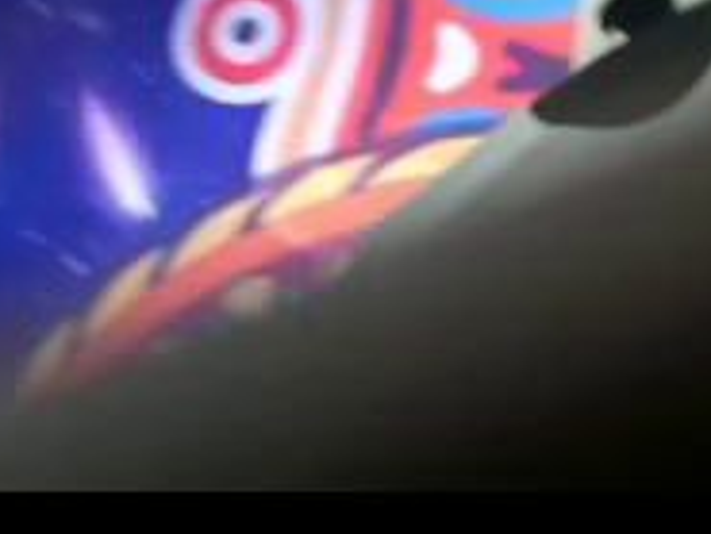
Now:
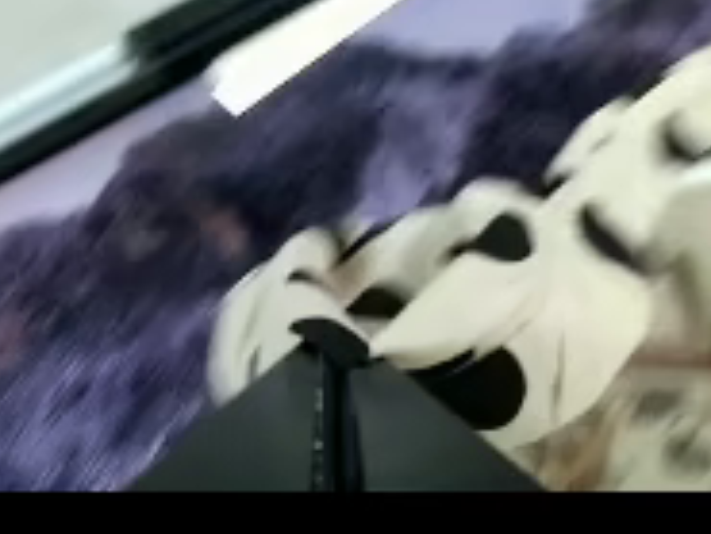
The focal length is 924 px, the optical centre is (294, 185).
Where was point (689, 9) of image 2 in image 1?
out of view
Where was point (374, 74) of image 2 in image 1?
out of view
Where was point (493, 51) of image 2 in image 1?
out of view
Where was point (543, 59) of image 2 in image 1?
out of view
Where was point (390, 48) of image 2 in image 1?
out of view
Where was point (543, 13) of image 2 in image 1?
out of view
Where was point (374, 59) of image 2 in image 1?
out of view
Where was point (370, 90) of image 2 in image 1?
out of view
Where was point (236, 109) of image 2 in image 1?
out of view
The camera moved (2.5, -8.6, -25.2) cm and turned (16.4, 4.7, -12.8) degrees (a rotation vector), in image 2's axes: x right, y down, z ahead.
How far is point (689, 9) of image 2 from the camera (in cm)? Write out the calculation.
Same point in image 1: out of view, so can't triangulate
Depth by eye ≈ 84.1 cm
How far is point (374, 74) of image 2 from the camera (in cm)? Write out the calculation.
Same point in image 1: out of view, so can't triangulate
Depth by eye ≈ 87.3 cm
